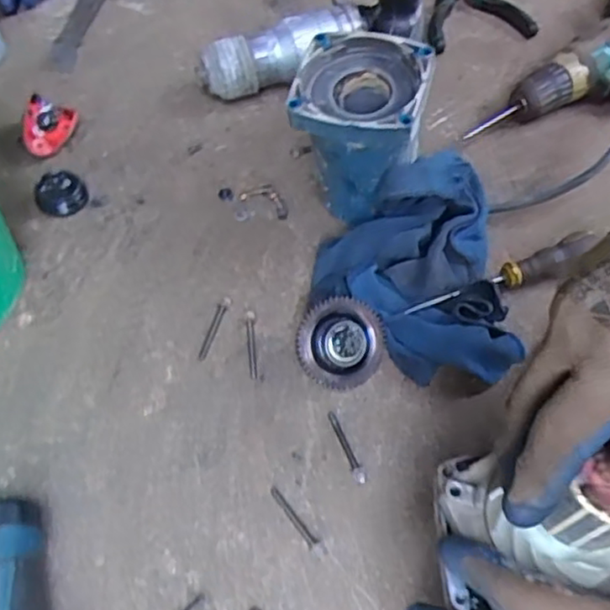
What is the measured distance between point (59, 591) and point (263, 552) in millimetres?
128

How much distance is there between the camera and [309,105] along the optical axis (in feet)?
1.50

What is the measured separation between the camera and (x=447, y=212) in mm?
508

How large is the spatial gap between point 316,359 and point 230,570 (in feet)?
0.49

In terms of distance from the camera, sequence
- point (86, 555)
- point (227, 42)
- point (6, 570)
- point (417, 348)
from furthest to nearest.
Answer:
point (227, 42)
point (417, 348)
point (86, 555)
point (6, 570)

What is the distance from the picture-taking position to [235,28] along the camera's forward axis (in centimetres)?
71.6

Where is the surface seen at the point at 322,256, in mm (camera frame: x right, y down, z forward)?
(13, -37, 512)

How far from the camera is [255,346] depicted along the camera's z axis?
19.76 inches

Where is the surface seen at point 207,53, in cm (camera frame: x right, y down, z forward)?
(-9.0, -23.2, 61.3)

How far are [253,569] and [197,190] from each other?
324 mm

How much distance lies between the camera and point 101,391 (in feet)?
1.59

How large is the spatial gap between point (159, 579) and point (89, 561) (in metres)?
0.05

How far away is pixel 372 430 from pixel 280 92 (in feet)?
1.16

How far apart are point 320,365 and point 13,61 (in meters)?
0.48

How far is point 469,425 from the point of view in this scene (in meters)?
0.47

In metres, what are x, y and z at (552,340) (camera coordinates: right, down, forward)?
(0.099, 0.014, 0.262)

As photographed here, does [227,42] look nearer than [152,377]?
No

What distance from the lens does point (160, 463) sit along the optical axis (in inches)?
17.85

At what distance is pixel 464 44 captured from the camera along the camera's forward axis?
693 millimetres

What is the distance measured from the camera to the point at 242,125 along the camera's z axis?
24.85 inches

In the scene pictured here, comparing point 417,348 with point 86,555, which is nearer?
point 86,555

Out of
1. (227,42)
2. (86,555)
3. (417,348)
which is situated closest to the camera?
(86,555)

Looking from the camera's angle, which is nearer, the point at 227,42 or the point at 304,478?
the point at 304,478
